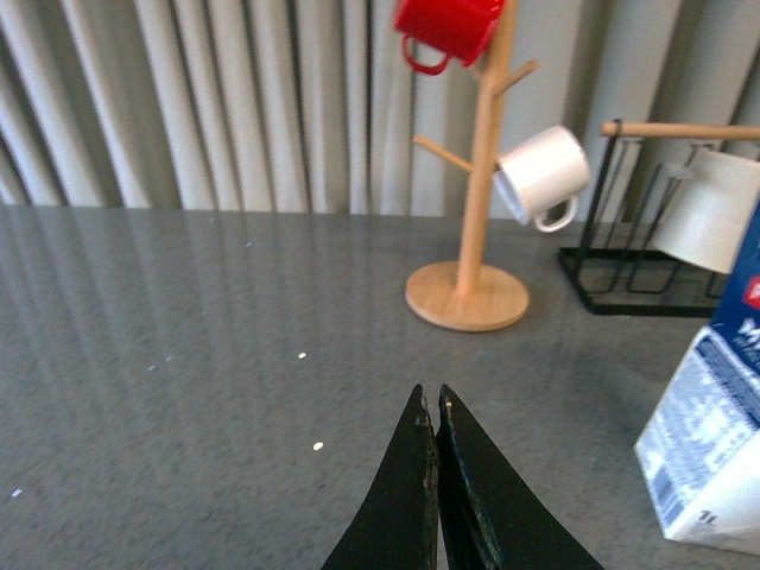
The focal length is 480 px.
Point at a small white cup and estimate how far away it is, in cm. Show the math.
Position in the image: (543, 176)
Endpoints: (506, 206), (586, 159)
Apparent size = √((586 − 506)² + (206 − 159)²) = 93 px
Physical size ≈ 8.7 cm
Depth = focal length × physical size / apparent size = 480 × 8.7 / 93 = 44.9 cm
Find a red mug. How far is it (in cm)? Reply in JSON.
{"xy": [449, 30], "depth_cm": 34.8}
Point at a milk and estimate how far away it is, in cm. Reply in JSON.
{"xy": [714, 451], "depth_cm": 25.0}
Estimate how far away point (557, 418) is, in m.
0.361
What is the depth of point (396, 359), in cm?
41.9
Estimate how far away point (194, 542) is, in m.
0.268
